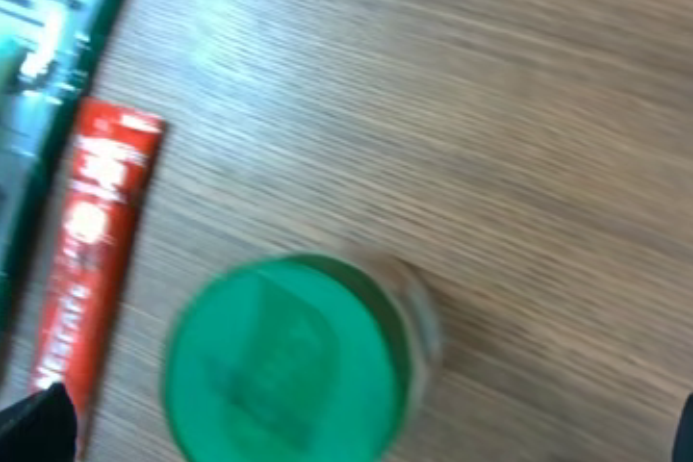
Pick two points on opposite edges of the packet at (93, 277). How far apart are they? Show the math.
Real span ≈ 2.9 cm
Endpoints: (53, 268), (123, 285)
Span in pixels = √((123 − 53)² + (285 − 268)²) = 72 px
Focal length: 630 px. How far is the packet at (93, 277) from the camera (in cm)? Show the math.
Distance from the camera = focal length × real span ÷ span in pixels = 630 × 2.9 ÷ 72 = 25.4 cm
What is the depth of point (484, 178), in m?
0.233
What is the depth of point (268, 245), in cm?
25.1
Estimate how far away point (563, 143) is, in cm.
22.7
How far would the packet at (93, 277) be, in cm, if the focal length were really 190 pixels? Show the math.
Distance from the camera = focal length × real span ÷ span in pixels = 190 × 2.9 ÷ 72 = 7.7 cm
